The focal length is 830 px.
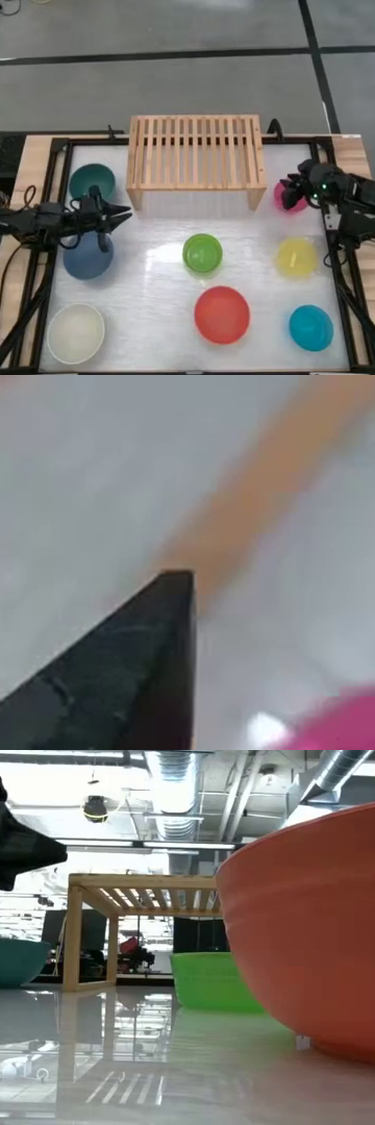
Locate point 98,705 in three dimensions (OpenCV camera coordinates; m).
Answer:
(-0.007, 0.012, 0.071)

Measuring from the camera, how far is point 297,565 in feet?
0.89

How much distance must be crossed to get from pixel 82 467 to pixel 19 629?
62 mm

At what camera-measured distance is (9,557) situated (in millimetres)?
285

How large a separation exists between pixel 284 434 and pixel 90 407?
2.93 inches

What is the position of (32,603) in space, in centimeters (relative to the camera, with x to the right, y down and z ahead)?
(-5.0, 1.3, 27.7)

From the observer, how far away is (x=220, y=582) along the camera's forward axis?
27.0 cm

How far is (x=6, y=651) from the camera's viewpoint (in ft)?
0.89

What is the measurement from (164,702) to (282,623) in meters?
0.18

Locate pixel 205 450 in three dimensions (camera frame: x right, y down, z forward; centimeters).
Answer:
(0.7, -4.1, 29.6)

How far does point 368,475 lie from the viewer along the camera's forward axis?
282 mm

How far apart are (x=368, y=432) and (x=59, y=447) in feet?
0.37

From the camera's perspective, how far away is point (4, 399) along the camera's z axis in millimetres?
315

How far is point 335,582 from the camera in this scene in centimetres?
26.7

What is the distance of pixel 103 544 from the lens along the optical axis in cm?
28.4

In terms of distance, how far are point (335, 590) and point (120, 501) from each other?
81 mm

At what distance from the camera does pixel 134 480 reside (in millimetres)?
294
